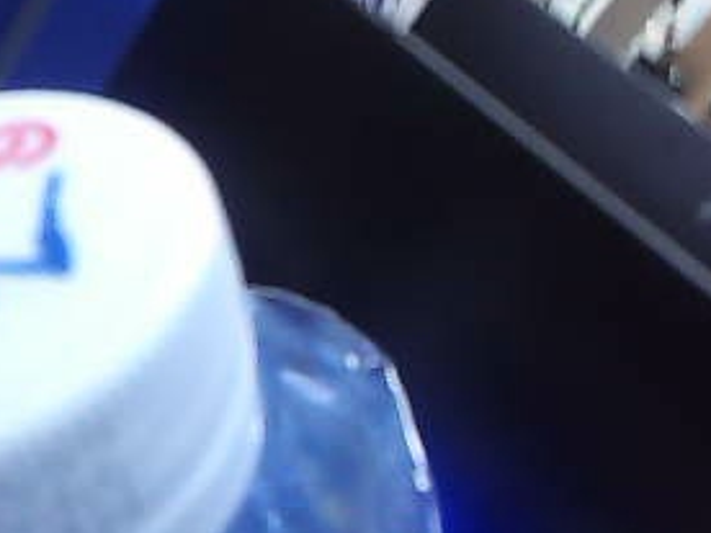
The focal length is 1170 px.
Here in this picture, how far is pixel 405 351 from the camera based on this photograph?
0.62 meters

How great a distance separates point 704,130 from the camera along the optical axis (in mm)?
818

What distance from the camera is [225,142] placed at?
0.67 metres

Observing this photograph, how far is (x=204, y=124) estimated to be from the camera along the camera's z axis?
2.224 ft

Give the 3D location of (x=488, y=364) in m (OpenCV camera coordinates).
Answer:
(0.065, 0.048, 0.603)

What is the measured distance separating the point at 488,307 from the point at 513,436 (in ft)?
0.21

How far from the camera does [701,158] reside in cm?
81.6

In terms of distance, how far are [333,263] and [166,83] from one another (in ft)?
0.51

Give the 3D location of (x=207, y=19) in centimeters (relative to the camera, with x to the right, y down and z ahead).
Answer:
(-8.6, -14.4, 67.0)

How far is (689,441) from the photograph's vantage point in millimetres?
558

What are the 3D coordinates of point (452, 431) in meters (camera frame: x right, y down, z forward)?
(0.048, 0.083, 0.617)

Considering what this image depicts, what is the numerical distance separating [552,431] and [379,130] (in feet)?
0.57

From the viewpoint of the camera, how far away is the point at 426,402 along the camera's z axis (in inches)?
24.55

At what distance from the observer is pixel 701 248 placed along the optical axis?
2.676ft

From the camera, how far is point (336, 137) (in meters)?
0.63
